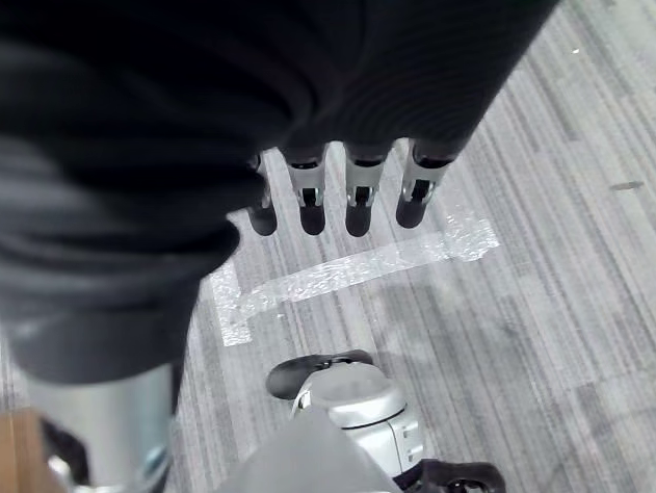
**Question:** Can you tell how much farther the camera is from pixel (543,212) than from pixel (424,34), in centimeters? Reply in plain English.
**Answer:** Measured from the camera, pixel (543,212) sits behind pixel (424,34) by 52.5 centimeters.

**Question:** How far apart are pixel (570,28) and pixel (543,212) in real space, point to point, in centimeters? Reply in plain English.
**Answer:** The straight-line distance between pixel (570,28) and pixel (543,212) is 36.3 centimeters.

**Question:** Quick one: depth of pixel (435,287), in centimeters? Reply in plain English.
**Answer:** From the viewpoint of this photo, pixel (435,287) is 57.9 centimeters away.

